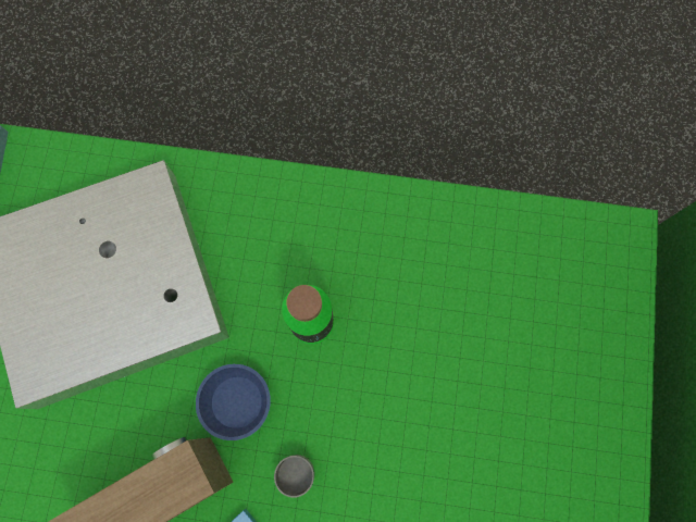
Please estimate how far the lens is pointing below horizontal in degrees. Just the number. 76
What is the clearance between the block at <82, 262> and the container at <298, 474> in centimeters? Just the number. 13.3
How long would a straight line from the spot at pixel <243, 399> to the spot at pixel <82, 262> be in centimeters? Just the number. 21.0
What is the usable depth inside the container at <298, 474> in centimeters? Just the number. 2.3
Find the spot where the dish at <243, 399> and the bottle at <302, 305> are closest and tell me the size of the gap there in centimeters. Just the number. 5.1
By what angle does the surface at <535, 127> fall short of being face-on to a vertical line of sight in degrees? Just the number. 0
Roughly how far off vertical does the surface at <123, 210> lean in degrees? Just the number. 90
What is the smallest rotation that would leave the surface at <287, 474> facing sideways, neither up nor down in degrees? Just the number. 90
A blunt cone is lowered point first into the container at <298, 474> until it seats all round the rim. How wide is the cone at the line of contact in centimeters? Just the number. 3.5
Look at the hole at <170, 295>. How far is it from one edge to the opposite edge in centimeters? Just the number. 1.4
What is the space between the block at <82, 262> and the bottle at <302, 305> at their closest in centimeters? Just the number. 6.4
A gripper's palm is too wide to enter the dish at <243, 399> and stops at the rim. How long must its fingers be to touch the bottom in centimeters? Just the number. 2.2
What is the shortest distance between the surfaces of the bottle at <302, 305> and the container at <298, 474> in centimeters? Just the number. 10.9
